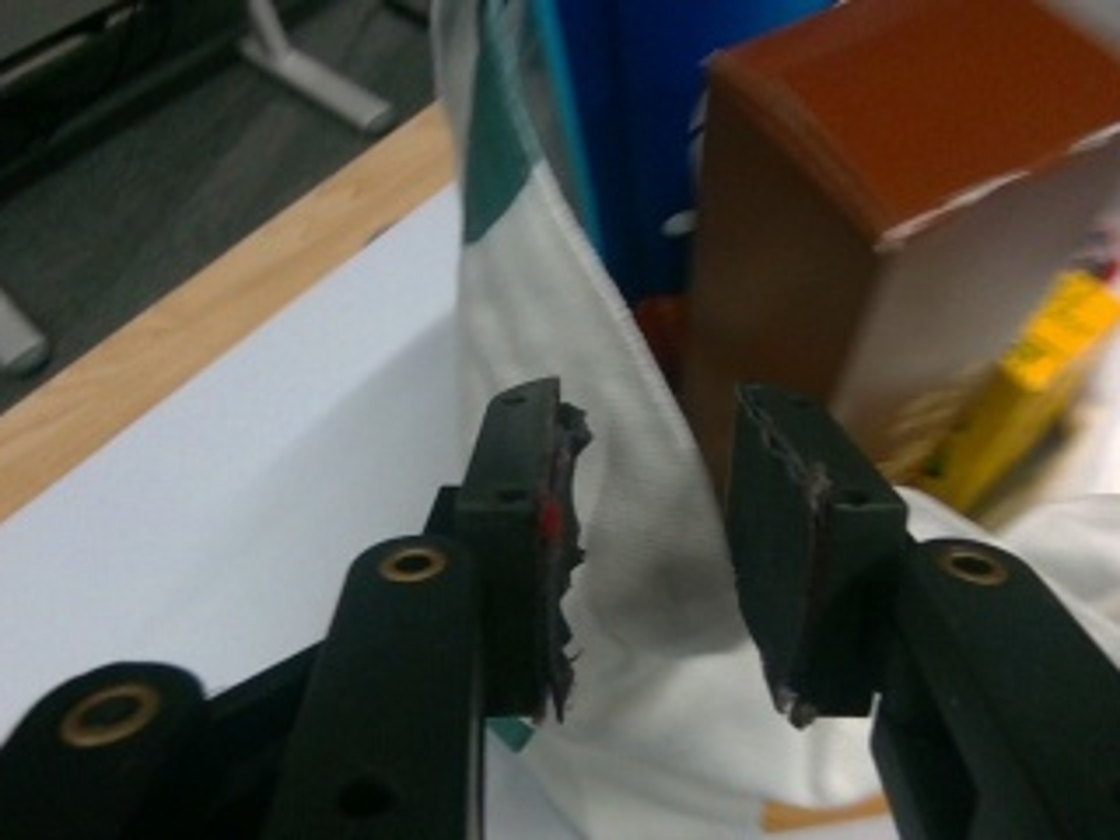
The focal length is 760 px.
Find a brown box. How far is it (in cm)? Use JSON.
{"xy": [925, 124], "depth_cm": 12.1}
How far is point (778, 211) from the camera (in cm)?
13.1
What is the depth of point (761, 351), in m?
0.163
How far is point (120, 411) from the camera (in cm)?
36.5
